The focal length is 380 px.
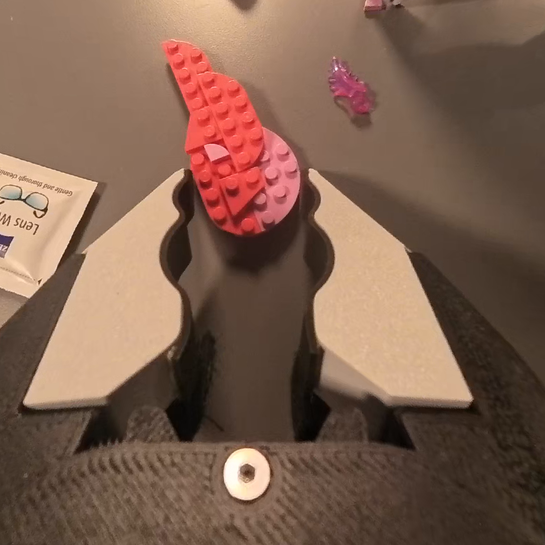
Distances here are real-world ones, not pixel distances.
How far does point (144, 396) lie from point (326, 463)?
0.032m

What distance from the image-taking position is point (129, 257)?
91mm

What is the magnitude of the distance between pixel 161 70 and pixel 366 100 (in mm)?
91

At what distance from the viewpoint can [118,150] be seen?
15.1 cm

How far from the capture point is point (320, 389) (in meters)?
0.084

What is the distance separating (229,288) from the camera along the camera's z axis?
14.5 centimetres

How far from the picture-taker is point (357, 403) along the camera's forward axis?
2.88 inches

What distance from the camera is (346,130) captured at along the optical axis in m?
0.154

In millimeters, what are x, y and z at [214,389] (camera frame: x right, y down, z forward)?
(-21, 39, 141)

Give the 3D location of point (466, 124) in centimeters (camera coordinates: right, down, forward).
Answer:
(8.0, -6.3, 15.5)

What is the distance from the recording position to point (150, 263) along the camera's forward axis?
89 millimetres

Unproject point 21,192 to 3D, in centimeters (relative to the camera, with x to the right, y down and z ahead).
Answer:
(-10.3, -3.4, 14.6)

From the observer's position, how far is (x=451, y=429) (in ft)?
0.215

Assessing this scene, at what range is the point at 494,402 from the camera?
69 mm

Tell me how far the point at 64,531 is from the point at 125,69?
6.63 inches
